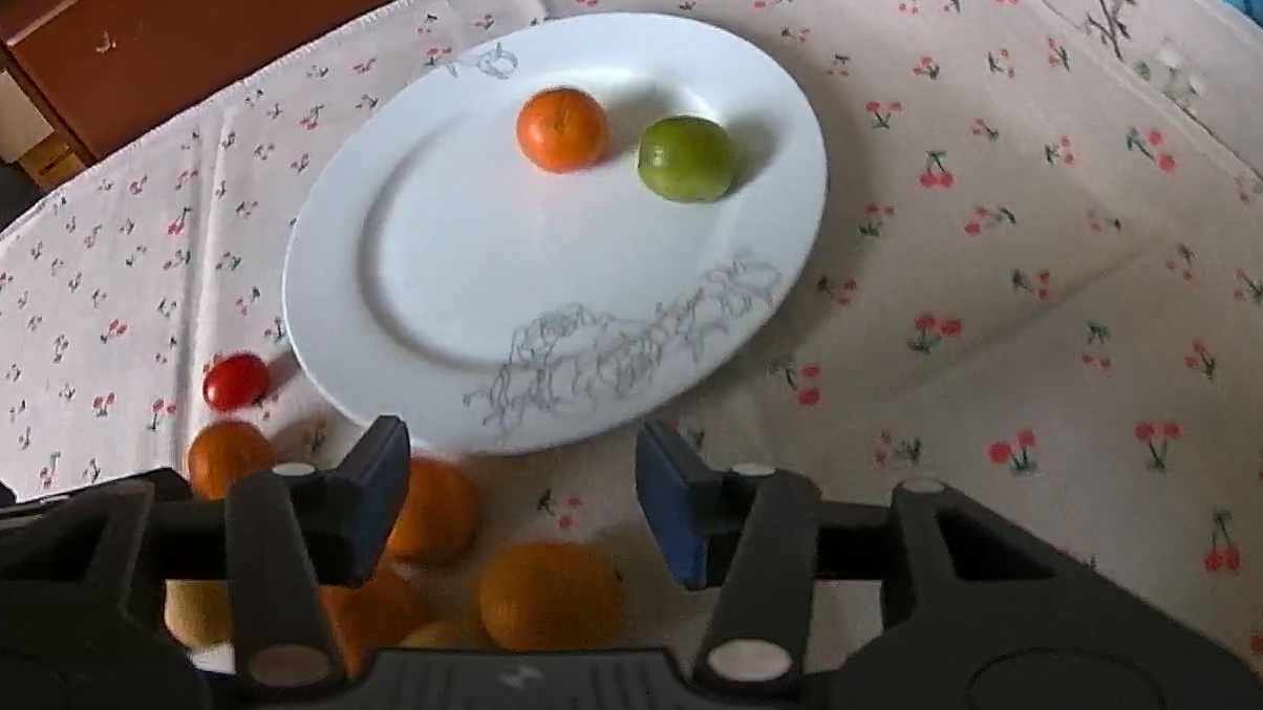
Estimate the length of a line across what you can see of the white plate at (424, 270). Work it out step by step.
True size ≈ 20.0 cm
Edges: (303, 370), (806, 98)
Size in pixels = √((806 - 303)² + (370 - 98)²) = 572 px
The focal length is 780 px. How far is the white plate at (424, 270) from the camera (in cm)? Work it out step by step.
Distance from the camera = focal length · true size / size in pixels = 780 · 20.0 / 572 = 27.3 cm
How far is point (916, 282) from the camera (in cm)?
21.5
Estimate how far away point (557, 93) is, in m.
0.28
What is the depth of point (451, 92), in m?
0.34
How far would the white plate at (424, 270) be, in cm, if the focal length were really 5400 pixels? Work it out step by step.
Distance from the camera = focal length · true size / size in pixels = 5400 · 20.0 / 572 = 188.8 cm
